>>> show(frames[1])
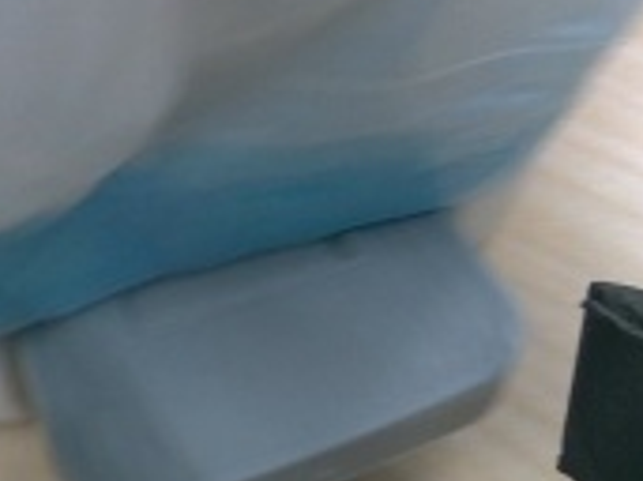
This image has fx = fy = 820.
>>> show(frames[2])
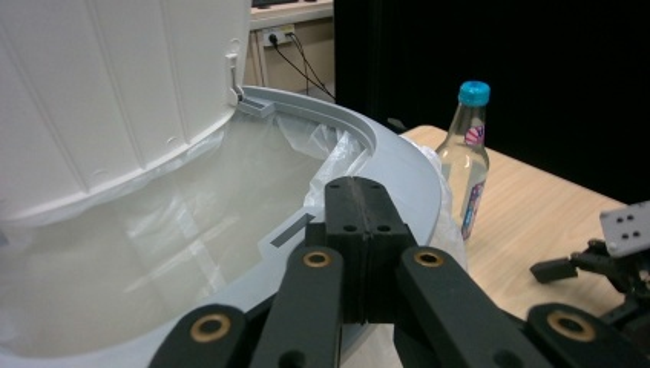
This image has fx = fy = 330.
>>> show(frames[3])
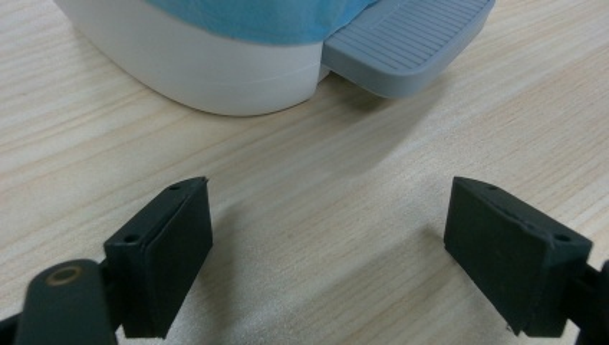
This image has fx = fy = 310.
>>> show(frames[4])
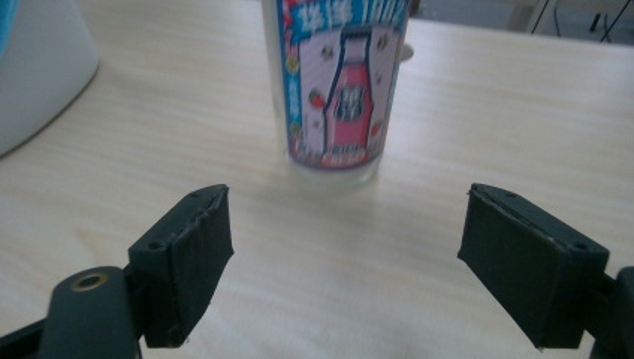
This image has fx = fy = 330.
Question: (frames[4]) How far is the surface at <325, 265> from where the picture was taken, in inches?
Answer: 6.3 in

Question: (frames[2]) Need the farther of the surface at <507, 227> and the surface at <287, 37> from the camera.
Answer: the surface at <287, 37>

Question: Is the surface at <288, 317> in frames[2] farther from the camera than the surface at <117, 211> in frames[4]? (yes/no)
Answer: no

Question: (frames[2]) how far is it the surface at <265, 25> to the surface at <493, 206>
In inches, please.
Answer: 60.0 in

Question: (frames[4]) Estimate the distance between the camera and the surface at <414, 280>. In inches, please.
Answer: 6.0 in

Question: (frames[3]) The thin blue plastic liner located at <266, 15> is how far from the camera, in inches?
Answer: 3.7 in

